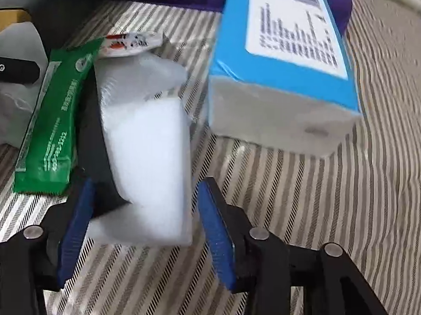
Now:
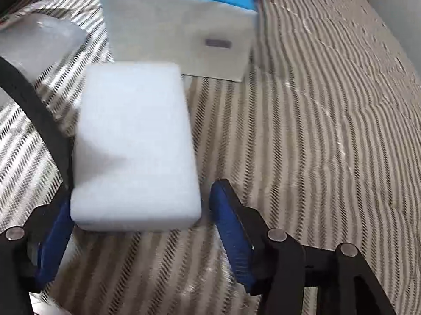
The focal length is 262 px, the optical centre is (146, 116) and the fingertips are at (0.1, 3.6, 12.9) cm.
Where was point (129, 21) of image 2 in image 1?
[239, 105]
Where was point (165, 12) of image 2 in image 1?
[277, 104]
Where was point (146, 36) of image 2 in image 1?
[253, 118]
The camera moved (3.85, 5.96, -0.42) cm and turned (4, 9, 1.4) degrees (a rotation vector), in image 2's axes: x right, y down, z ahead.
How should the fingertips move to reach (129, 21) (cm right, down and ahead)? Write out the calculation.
Match in image 1: (239, 105)
Lens distortion: small
With the camera's turn undone = (239, 105) rotated by (-4, -9, -1.4) degrees = (195, 122)
Parallax in y = 122 - 21 = 101 px
Pixels from centre = 122 - 116 = 6 px
Depth = (focal length × move down - pixels from centre × move ahead) / parallax = (262 × 5.96 - 6 × (-0.42)) / 101 = (1561.52 - (-2.52)) / 101 = 1564.04 / 101 = 15.5 cm
Right of the camera ≈ -1.0 cm
Down from the camera ≈ -5.8 cm
From the fingertips = (right, down, depth) - fingertips = (-1.0, -5.8, 15.5) - (0.1, 3.6, 12.9) = (-1.1, -9.4, 2.6) cm
Would closing now pinch that exact spot? no
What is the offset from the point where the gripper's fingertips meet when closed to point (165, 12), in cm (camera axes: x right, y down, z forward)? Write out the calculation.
Match in image 1: (277, 104)
Lens distortion: noticeable, but triangulation still works here
With the camera's turn undone = (277, 104) rotated by (-4, -9, -1.4) degrees = (229, 120)
Parallax in y = 120 - 12 = 108 px
Pixels from centre = 120 - 116 = 4 px
Depth = (focal length × move down - pixels from centre × move ahead) / parallax = (262 × 5.96 - 4 × (-0.42)) / 108 = (1561.52 - (-1.68)) / 108 = 1563.2 / 108 = 14.5 cm
Right of the camera ≈ 1.2 cm
Down from the camera ≈ -6.0 cm
From the fingertips = (right, down, depth) - fingertips = (1.2, -6.0, 14.5) - (0.1, 3.6, 12.9) = (1.1, -9.6, 1.6) cm
Would closing now pinch that exact spot? no
